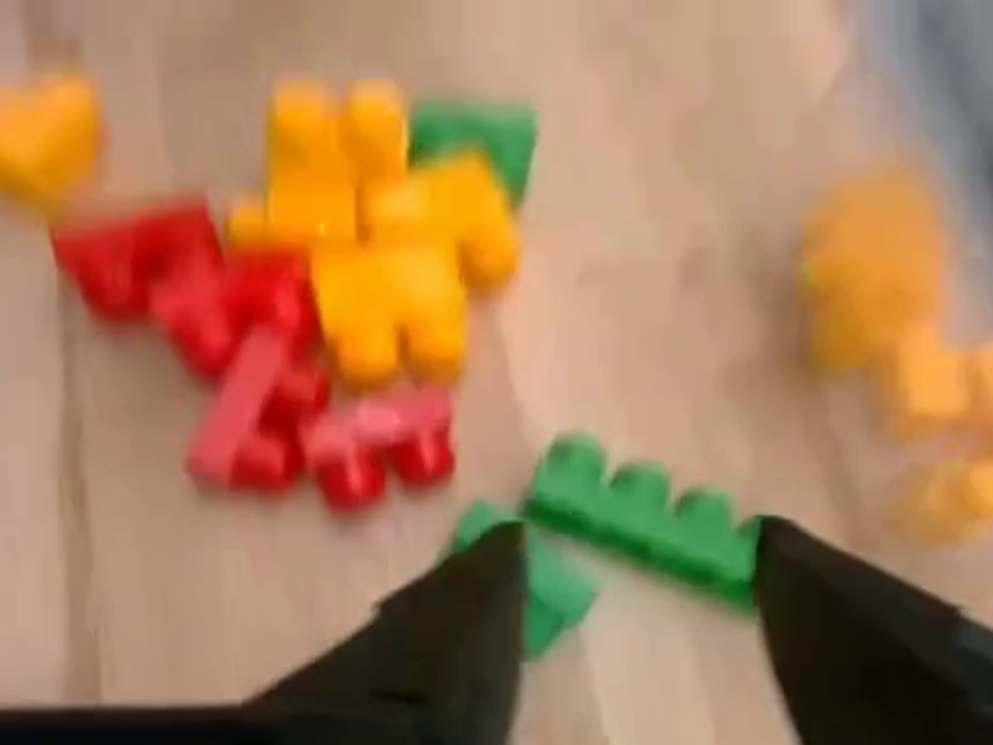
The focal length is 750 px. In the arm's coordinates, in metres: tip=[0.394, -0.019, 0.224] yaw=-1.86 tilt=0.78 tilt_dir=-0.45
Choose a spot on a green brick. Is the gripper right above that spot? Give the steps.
Green brick: pixel (559, 587)
Going straight down, the gripper lands at: (516, 675)
Error right in the image ≈ 0.014 m
Error up in the image ≈ 0.032 m
Image right, in the arm's axes = (cos(yaw), sin(yaw)) = (cos(-1.86), sin(-1.86)) = (-0.285, -0.958)
Image up, in the arm's axes = (-sin(yaw), cos(yaw)) = (0.958, -0.285)
Move = error right × image right + error up × image up = 0.014 × (-0.285, -0.958) + 0.032 × (0.958, -0.285) = (0.027, -0.023) m
New position = tip + move = (0.394, -0.019) + (0.027, -0.023) = (0.421, -0.042) m
Distance to move = √(0.027² + (-0.023)²) = 0.035 m
Lined up (within 0.02 m)? 0.035 ≥ 0.02, so no
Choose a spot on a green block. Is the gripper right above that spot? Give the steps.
Green block: pixel (688, 541)
Going straight down, the gripper lands at: (516, 675)
Error right in the image ≈ 0.071 m
Error up in the image ≈ 0.055 m
Image right, in the arm's axes = (cos(yaw), sin(yaw)) = (cos(-1.86), sin(-1.86)) = (-0.285, -0.958)
Image up, in the arm's axes = (-sin(yaw), cos(yaw)) = (0.958, -0.285)
Move = error right × image right + error up × image up = 0.071 × (-0.285, -0.958) + 0.055 × (0.958, -0.285) = (0.032, -0.084) m
New position = tip + move = (0.394, -0.019) + (0.032, -0.084) = (0.426, -0.103) m
Distance to move = √(0.032² + (-0.084)²) = 0.090 m
Lined up (within 0.02 m)? 0.090 ≥ 0.02, so no
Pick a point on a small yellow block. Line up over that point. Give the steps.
Small yellow block: pixel (33, 134)
Going straight down, the gripper lands at: (516, 675)
Error right in the image ≈ -0.225 m
Error up in the image ≈ 0.218 m
Image right, in the arm's axes = (cos(yaw), sin(yaw)) = (cos(-1.86), sin(-1.86)) = (-0.285, -0.958)
Image up, in the arm's axes = (-sin(yaw), cos(yaw)) = (0.958, -0.285)
Move = error right × image right + error up × image up = -0.225 × (-0.285, -0.958) + 0.218 × (0.958, -0.285) = (0.273, 0.153) m
New position = tip + move = (0.394, -0.019) + (0.273, 0.153) = (0.667, 0.134) m
Distance to move = √(0.273² + 0.153²) = 0.313 m
Lined up to begin with (within 0.02 m)? 0.313 ≥ 0.02, so no
